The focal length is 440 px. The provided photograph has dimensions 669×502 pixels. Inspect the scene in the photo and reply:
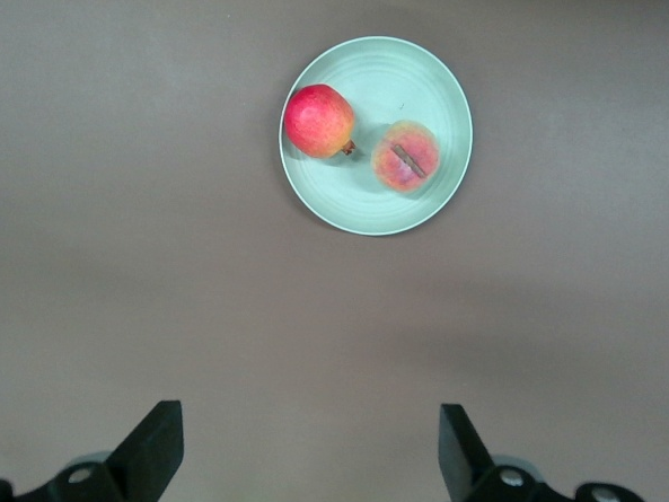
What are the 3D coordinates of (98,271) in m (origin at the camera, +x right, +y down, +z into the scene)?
(-0.311, 0.027, 0.579)

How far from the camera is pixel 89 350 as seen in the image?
60.4cm

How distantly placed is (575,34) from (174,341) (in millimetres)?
635

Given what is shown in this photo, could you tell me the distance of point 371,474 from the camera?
2.086 feet

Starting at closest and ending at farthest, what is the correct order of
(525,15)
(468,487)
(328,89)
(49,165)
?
(468,487), (328,89), (525,15), (49,165)

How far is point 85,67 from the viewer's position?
524mm

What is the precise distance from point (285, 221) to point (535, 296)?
34.2 centimetres

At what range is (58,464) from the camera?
2.105 ft

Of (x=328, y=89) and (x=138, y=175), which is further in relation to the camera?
(x=138, y=175)

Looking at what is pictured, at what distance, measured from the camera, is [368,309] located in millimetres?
581

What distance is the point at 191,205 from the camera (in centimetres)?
55.7

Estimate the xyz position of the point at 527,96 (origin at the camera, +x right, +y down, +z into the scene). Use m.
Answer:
(0.232, -0.186, 0.518)

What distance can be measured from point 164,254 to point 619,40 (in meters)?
0.616

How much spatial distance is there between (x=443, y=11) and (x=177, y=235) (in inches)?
16.63

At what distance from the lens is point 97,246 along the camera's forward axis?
0.572 metres

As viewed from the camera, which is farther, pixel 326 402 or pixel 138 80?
pixel 326 402

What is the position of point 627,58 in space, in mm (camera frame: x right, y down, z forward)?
(348, -229, 507)

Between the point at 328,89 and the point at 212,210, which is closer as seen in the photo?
the point at 328,89

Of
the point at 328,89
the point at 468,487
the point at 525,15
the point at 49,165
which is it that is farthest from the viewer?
the point at 49,165

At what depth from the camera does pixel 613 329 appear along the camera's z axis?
1.897 ft

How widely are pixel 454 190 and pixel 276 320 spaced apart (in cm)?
28.4

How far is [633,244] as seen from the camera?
0.553 metres

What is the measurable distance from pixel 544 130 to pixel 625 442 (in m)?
0.464
